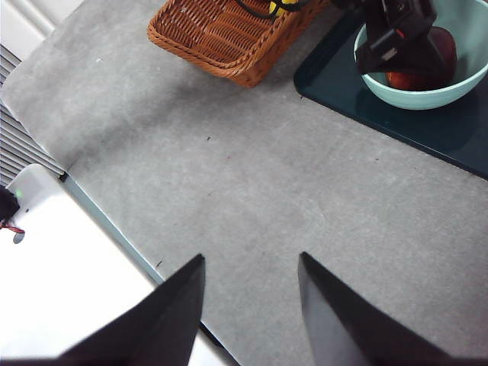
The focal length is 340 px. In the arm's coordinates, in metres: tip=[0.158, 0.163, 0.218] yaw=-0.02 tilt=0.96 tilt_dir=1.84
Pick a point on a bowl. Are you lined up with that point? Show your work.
Bowl: pixel (450, 93)
Going straight down, the gripper lands at: (341, 333)
Gap right in the picture ~ 0.119 m
Gap up in the picture ~ 0.169 m
Picture right, in the arm's axes = (cos(yaw), sin(yaw)) = (cos(-0.02), sin(-0.02)) = (1.000, -0.020)
Picture up, in the arm's axes = (-sin(yaw), cos(yaw)) = (0.020, 1.000)
Move = gap right * picture right + gap up * picture up = 0.119 * (1.000, -0.020) + 0.169 * (0.020, 1.000) = (0.122, 0.167) m
New position = tip + move = (0.158, 0.163) + (0.122, 0.167) = (0.280, 0.330) m
Length of the move = sqrt(0.122**2 + 0.167**2) = 0.207 m
Lined up (within 0.02 m)? 0.207 >= 0.02, so no
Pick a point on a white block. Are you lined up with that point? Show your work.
White block: pixel (69, 275)
Going straight down, the gripper lands at: (341, 333)
Gap right in the picture ~ -0.301 m
Gap up in the picture ~ 0.072 m
Picture right, in the arm's axes = (cos(yaw), sin(yaw)) = (cos(-0.02), sin(-0.02)) = (1.000, -0.020)
Picture up, in the arm's axes = (-sin(yaw), cos(yaw)) = (0.020, 1.000)
Move = gap right * picture right + gap up * picture up = -0.301 * (1.000, -0.020) + 0.072 * (0.020, 1.000) = (-0.300, 0.078) m
New position = tip + move = (0.158, 0.163) + (-0.300, 0.078) = (-0.142, 0.241) m
Length of the move = sqrt((-0.300)**2 + 0.078**2) = 0.310 m
Lined up (within 0.02 m)? 0.310 >= 0.02, so no
